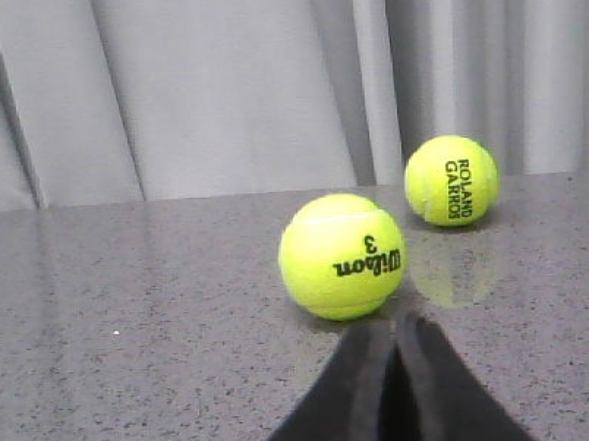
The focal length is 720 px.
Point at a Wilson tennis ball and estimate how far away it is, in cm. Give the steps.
Position in the image: (342, 246)
Endpoints: (305, 309), (377, 205)
Size in pixels = √((377 − 305)² + (309 − 205)²) = 126 px
True size ≈ 6.6 cm
Depth = focal length × true size ÷ size in pixels = 720 × 6.6 ÷ 126 = 37.7 cm
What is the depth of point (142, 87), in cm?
64.0
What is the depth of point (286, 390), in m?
0.33
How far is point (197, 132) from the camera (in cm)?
65.3
